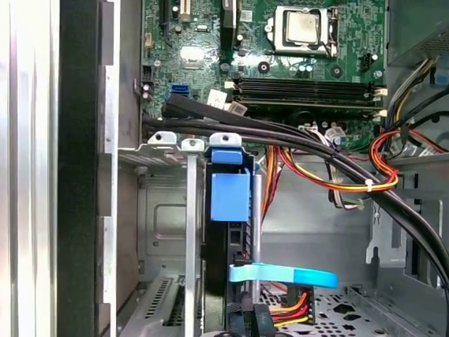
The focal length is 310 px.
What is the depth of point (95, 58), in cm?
14.9
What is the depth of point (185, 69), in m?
0.307
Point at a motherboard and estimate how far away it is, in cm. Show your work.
Location: (295, 62)
Opposite edges: (142, 74), (383, 74)
Apparent size = 383 - 142 = 241 px
Physical size ~ 24.2 cm
Depth = focal length * physical size / apparent size = 310 * 24.2 / 241 = 31.1 cm
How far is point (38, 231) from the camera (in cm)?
32.0
